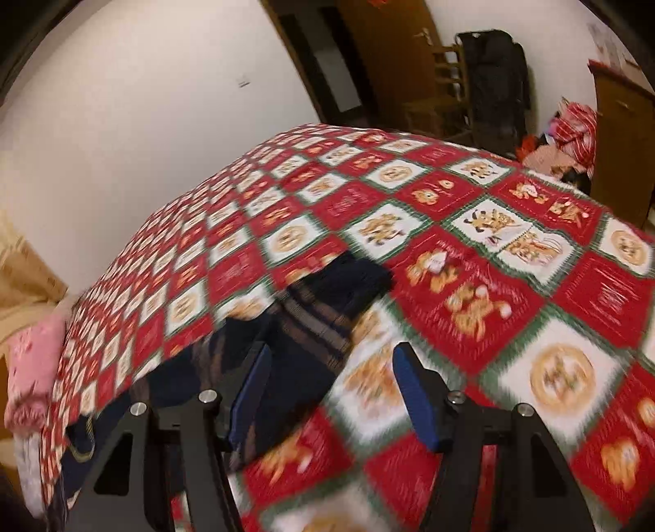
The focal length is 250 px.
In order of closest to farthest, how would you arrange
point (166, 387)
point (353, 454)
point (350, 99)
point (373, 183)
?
1. point (353, 454)
2. point (166, 387)
3. point (373, 183)
4. point (350, 99)

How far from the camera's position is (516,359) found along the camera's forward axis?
0.14m

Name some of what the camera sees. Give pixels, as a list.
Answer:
- black bag (495,78)
- wooden cabinet (622,135)

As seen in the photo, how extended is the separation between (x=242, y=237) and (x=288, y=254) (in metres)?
0.13

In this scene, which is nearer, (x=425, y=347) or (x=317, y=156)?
(x=425, y=347)

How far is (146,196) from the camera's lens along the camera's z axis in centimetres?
146.5

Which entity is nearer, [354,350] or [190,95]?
[354,350]

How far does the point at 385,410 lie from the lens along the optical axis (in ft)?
0.52

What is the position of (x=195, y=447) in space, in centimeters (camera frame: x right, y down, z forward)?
(-3.8, 4.6, 5.1)

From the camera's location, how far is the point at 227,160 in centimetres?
167.2

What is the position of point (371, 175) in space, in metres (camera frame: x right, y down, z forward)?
(0.066, -0.173, 0.383)

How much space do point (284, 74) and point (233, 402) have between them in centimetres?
220.4

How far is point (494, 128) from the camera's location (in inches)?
45.38

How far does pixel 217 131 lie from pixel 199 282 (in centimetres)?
173.4

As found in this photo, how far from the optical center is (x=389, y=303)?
217mm

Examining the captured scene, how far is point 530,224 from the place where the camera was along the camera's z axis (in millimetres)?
202

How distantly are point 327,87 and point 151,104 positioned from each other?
2579mm

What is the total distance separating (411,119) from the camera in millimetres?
1448
